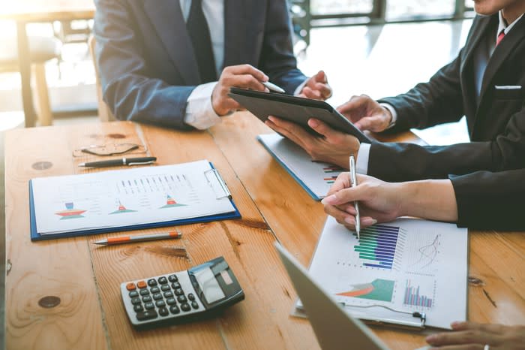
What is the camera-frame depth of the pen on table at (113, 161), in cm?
129.0
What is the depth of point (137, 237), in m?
0.963
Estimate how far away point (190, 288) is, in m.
0.785
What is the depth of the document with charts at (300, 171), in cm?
127.1
